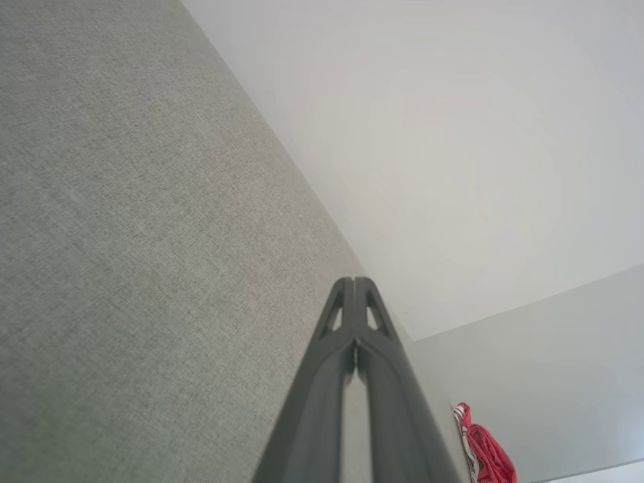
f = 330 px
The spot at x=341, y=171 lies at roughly six hundred sixty millimetres from the camera.
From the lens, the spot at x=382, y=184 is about six hundred fifty-seven millimetres away.
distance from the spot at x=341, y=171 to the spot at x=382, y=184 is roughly eighty-six millimetres
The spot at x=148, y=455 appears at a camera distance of one hundred fifty-four millimetres.
